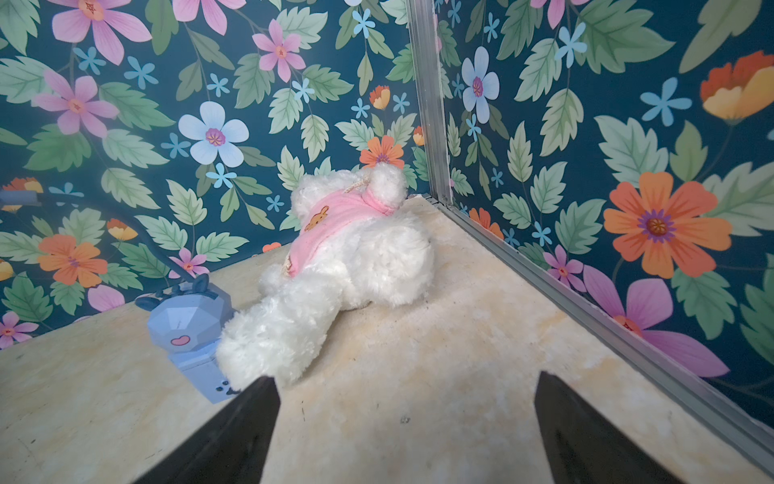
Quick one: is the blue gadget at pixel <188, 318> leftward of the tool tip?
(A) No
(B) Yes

(B)

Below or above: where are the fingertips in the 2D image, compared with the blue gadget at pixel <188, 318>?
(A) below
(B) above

(A)

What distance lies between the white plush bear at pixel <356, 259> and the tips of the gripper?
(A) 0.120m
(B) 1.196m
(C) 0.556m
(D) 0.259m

(A)

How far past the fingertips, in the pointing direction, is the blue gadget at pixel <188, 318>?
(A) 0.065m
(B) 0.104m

(B)

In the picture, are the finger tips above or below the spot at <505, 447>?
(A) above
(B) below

(A)

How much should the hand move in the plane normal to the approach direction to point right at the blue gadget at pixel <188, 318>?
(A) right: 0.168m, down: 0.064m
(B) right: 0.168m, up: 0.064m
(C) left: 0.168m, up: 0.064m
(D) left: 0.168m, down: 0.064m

(D)

